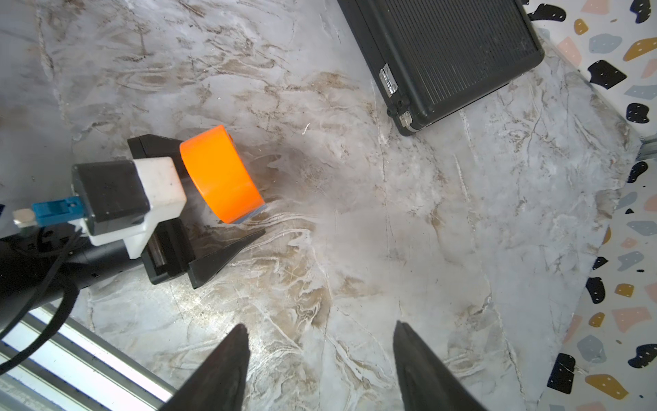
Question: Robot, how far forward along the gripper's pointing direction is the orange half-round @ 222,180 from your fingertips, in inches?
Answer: 3.2 inches

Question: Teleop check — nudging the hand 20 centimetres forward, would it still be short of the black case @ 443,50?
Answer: yes

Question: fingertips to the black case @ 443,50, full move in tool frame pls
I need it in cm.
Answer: right: 14.2 centimetres; up: 11.8 centimetres; forward: 26.4 centimetres

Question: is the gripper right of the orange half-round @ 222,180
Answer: yes

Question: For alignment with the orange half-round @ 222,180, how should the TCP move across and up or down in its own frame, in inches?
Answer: left: 2.7 inches; up: 1.3 inches

